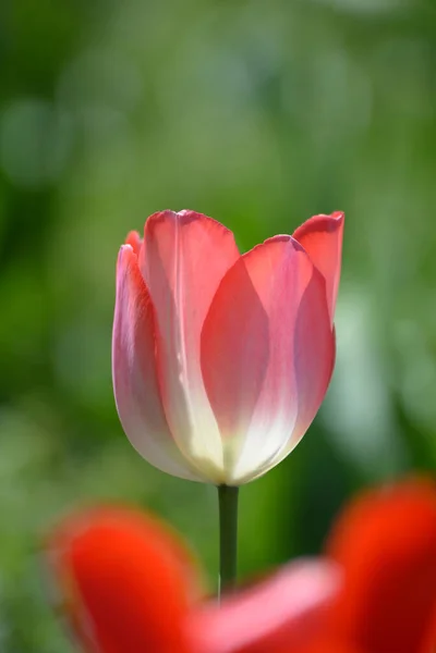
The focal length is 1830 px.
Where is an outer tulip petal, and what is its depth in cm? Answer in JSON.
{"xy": [181, 320], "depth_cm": 44.3}
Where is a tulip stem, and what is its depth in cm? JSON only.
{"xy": [228, 538], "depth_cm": 41.9}
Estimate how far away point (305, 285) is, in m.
0.429
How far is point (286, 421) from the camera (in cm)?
43.9
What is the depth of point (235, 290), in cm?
43.5
